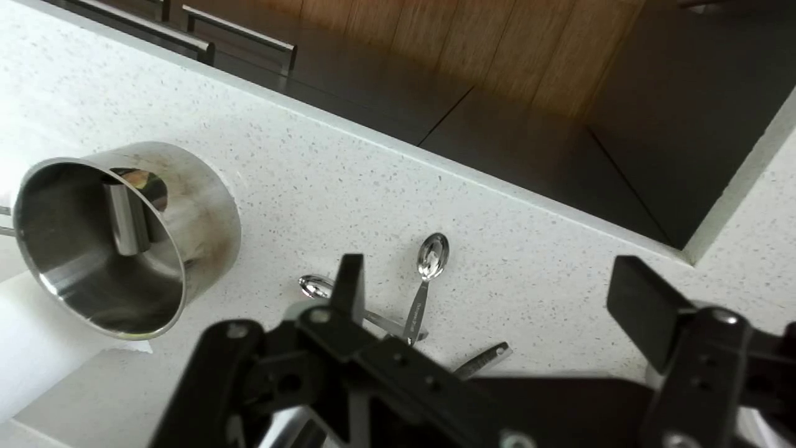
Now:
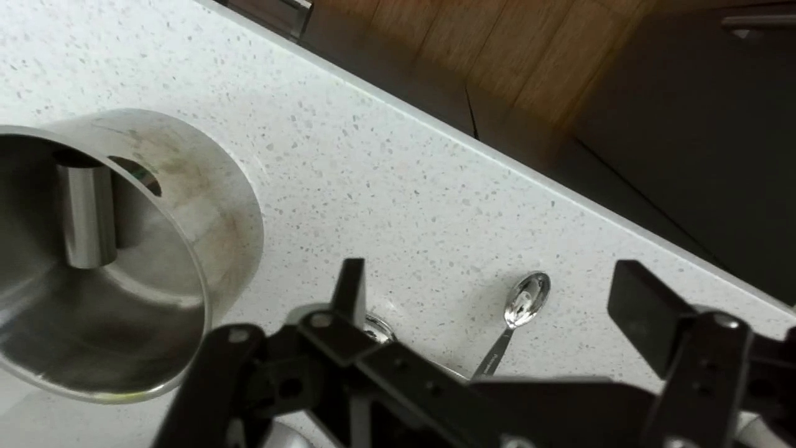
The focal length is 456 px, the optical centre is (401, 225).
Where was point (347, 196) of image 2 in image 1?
[294, 188]
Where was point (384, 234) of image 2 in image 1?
[324, 215]
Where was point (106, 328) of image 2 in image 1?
[141, 294]
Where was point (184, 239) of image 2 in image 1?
[161, 219]
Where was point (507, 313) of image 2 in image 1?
[421, 269]
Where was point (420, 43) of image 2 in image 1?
[437, 59]
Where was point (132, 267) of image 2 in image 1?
[160, 254]
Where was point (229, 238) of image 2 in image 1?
[202, 221]
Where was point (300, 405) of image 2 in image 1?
on the gripper
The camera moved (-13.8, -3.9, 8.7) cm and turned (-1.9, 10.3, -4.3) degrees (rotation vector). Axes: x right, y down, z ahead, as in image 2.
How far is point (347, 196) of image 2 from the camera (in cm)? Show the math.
Match in image 1: (294, 188)
Lens distortion: small
Without the rotation = (294, 188) rotated by (1.9, -10.3, 4.3) degrees = (206, 158)
Disparity in x = 206 - 347 = -141 px
Pixels from centre = 206 - 401 = -195 px
Depth = (focal length * move right - pixels from centre * move ahead) / disparity = (456 * (-13.8) - (-195) * 8.7) / (-141) = (-6292.8 - (-1696.5)) / (-141) = -4596.3 / (-141) = 32.6 cm
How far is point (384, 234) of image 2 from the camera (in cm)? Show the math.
Match in image 1: (324, 215)
Lens distortion: small
Without the rotation = (324, 215) rotated by (1.9, -10.3, 4.3) degrees = (238, 190)
Disparity in x = 238 - 384 = -146 px
Pixels from centre = 238 - 401 = -163 px
Depth = (focal length * move right - pixels from centre * move ahead) / disparity = (456 * (-13.8) - (-163) * 8.7) / (-146) = (-6292.8 - (-1418.1)) / (-146) = -4874.7 / (-146) = 33.4 cm
